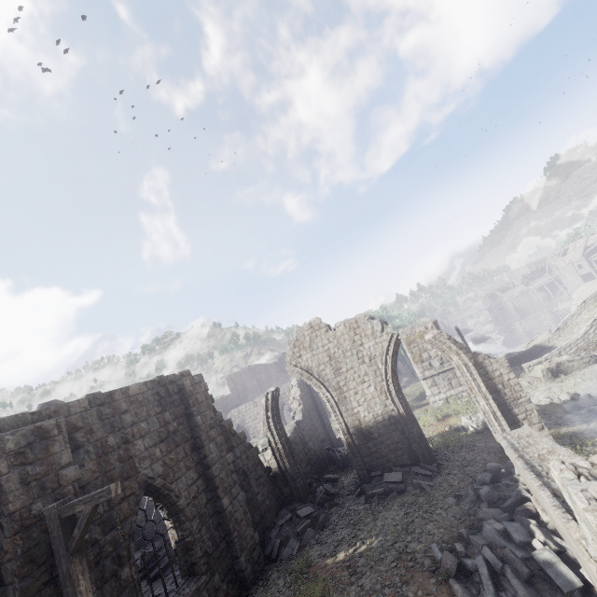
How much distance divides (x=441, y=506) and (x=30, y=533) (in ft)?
34.9

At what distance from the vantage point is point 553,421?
1441cm

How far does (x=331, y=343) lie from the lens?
46.2ft

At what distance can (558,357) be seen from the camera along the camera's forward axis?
69.5 feet

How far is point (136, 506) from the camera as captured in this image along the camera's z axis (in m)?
7.83

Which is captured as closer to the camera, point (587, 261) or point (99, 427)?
point (99, 427)

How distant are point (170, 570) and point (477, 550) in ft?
39.5

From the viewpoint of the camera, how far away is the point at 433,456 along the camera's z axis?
12.6 meters

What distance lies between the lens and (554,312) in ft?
190

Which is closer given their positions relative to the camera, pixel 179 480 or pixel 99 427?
pixel 99 427

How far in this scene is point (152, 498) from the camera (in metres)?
8.70

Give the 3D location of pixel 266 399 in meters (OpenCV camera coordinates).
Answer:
(-1.58, 4.95, 14.61)

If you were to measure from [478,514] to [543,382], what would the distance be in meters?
15.5

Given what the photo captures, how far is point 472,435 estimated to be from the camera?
48.0ft

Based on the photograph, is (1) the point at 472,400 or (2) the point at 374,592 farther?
(1) the point at 472,400

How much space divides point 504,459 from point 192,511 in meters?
11.5

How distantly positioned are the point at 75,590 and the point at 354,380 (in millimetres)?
10703

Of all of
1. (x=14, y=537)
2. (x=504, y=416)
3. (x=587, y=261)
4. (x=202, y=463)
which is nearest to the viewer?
(x=14, y=537)

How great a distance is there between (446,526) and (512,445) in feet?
10.3

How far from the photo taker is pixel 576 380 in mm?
18109

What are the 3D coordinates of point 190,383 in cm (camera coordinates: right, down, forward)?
(-413, 327, 1143)

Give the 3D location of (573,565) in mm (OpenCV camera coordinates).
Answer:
(5123, 4984, 5566)

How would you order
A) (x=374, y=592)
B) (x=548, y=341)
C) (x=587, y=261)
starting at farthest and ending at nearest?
(x=587, y=261) > (x=548, y=341) > (x=374, y=592)
